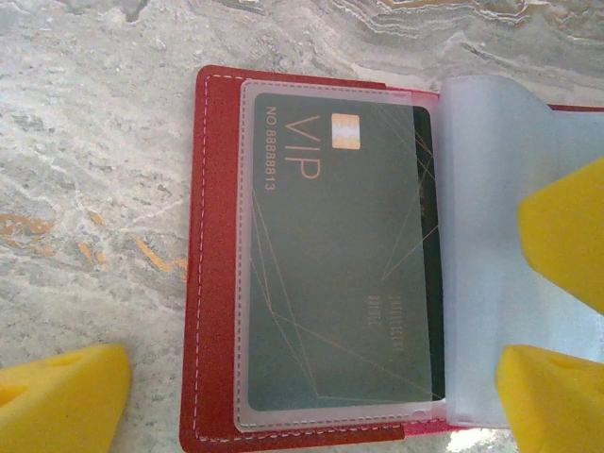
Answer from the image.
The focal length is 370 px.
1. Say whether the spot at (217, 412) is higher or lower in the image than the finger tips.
lower
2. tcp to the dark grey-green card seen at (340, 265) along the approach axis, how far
0.018 metres
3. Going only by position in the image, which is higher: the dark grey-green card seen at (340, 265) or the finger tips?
the dark grey-green card seen at (340, 265)
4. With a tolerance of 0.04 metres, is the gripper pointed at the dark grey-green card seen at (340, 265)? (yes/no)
yes
